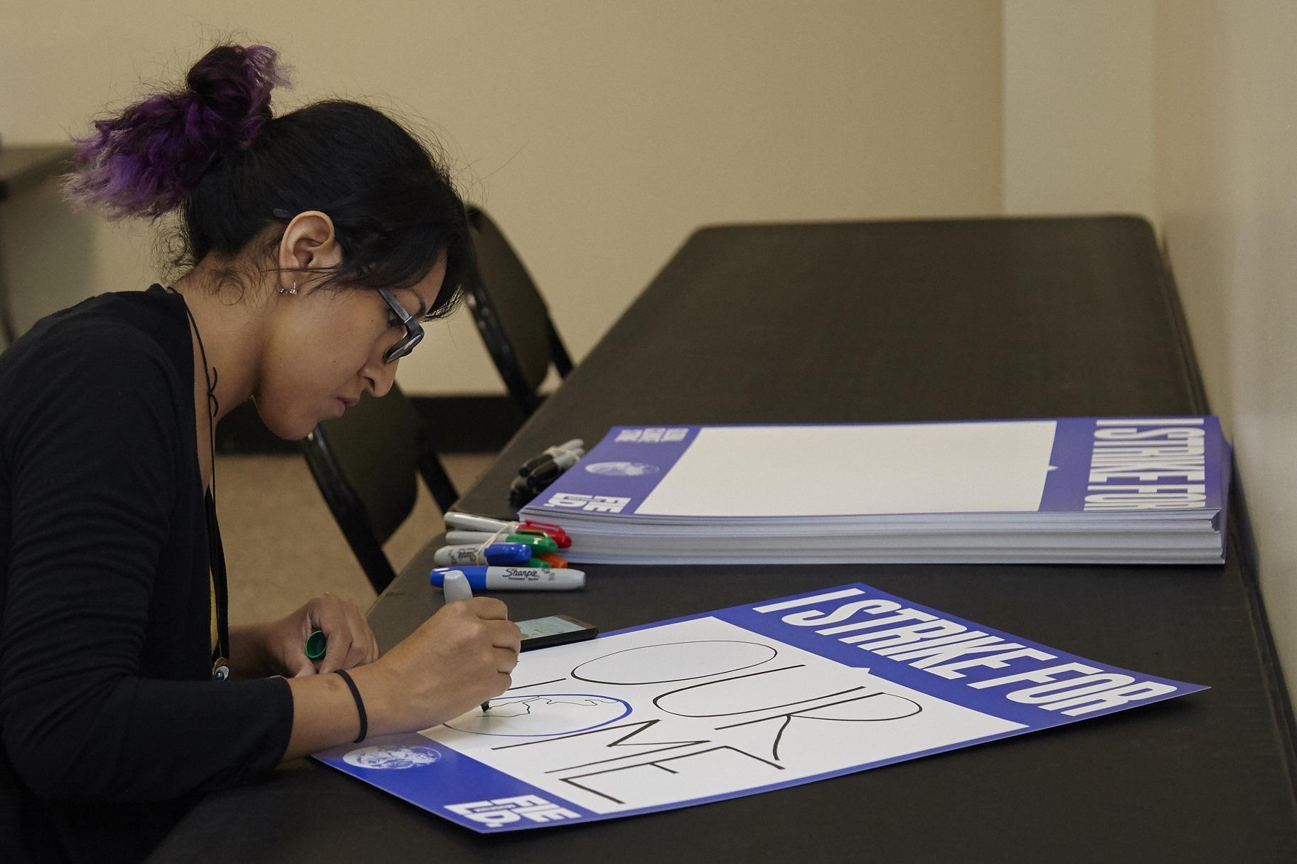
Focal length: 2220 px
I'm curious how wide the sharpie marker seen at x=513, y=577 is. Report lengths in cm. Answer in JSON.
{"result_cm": 2}

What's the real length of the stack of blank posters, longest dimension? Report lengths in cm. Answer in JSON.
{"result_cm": 63}

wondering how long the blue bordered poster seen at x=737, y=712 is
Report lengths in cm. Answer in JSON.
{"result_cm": 64}

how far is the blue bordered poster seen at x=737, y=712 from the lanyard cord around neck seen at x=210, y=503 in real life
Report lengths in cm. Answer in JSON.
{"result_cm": 50}

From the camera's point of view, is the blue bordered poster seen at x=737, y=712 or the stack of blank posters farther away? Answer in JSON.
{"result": "stack of blank posters"}

